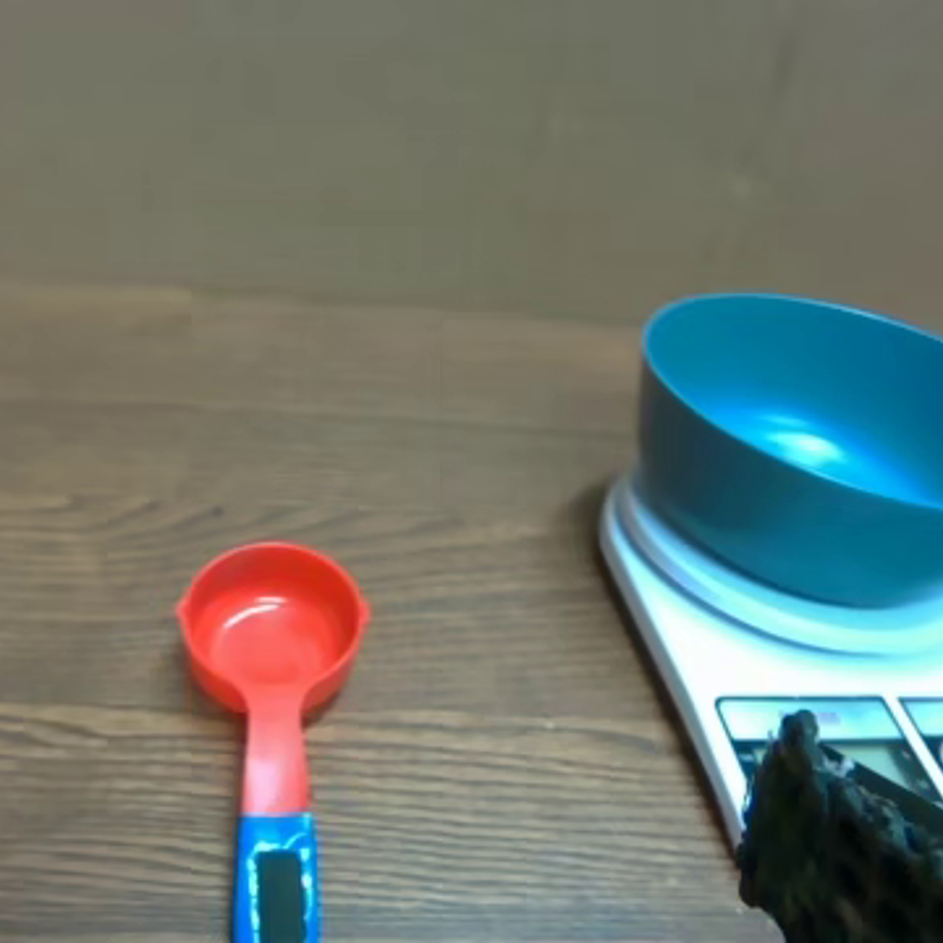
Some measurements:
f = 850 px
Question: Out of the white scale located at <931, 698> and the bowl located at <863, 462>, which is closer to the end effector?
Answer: white scale

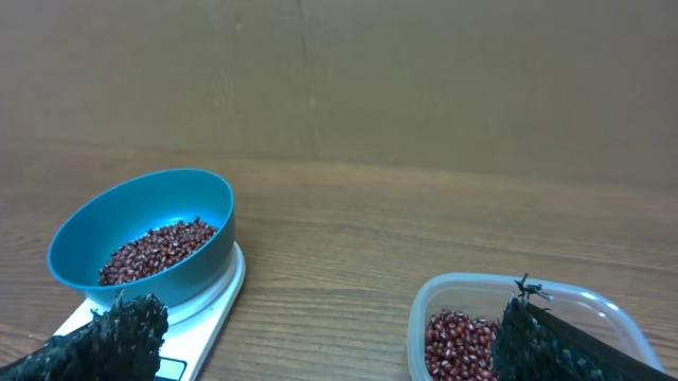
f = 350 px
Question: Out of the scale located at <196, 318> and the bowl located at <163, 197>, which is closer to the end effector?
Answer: scale

